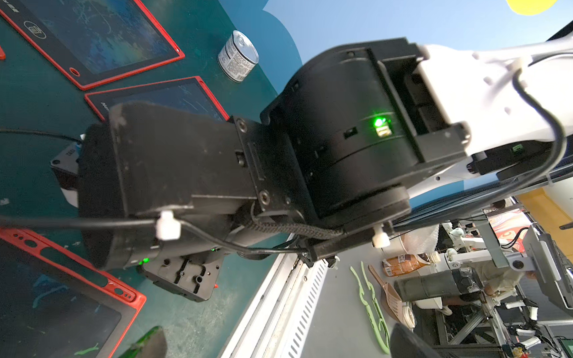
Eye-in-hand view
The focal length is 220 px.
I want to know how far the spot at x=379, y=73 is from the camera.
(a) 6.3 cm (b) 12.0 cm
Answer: b
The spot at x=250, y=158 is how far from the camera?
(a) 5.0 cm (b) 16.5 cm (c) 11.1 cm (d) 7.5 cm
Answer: c
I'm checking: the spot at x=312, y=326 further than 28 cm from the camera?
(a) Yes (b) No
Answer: a
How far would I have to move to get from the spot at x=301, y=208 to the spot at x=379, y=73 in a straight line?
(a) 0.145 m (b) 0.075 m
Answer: b
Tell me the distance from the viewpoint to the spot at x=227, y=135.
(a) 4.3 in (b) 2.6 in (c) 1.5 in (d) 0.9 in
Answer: a
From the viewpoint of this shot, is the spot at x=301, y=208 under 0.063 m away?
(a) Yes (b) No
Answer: b
